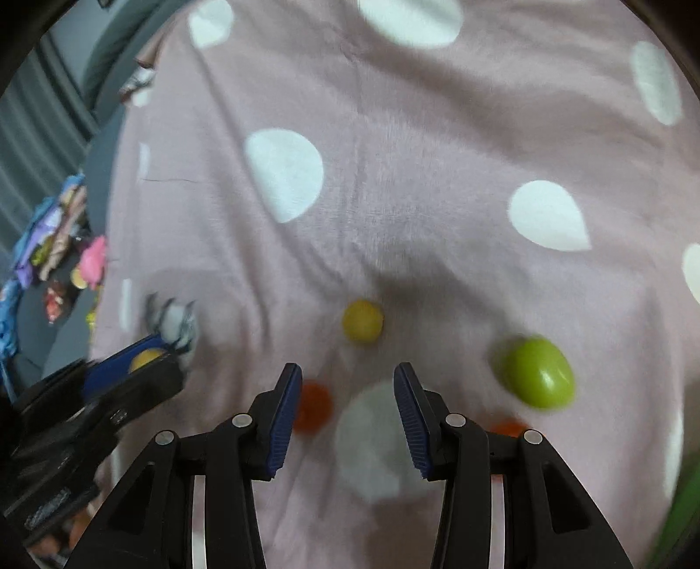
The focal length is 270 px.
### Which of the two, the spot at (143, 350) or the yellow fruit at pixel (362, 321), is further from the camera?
yellow fruit at pixel (362, 321)

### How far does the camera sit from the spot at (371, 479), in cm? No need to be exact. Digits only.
12

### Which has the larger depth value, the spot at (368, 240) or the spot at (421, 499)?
spot at (368, 240)

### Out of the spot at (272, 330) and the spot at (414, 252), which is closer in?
spot at (414, 252)

